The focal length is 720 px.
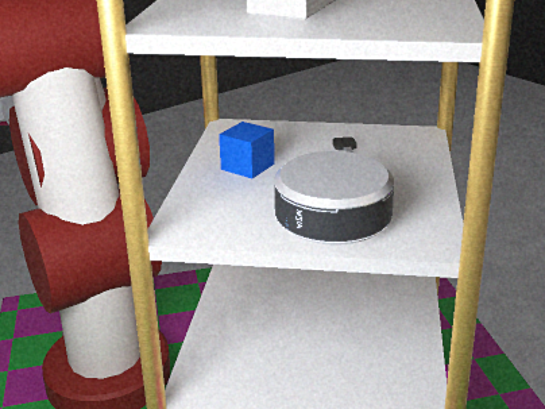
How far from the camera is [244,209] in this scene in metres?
0.54

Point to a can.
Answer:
(333,197)

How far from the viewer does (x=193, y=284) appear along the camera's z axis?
0.99 m

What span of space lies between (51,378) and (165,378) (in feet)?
0.39

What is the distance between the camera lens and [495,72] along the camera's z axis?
15.74 inches

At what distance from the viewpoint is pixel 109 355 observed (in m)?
0.78

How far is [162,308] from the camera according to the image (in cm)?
95.0

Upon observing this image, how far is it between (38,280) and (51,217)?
0.238 feet

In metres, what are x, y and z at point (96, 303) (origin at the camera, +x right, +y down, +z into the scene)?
(-0.177, 0.098, 0.743)

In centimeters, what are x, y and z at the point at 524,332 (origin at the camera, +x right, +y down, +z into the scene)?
(76.3, 38.7, 221.0)

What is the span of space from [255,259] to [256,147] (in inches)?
4.69

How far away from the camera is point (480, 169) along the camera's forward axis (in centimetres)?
43.0

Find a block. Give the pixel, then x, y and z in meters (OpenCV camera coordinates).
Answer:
(247, 149), at (-0.020, -0.044, 0.575)

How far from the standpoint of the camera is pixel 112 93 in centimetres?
44.0

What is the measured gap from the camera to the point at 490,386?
0.81 metres
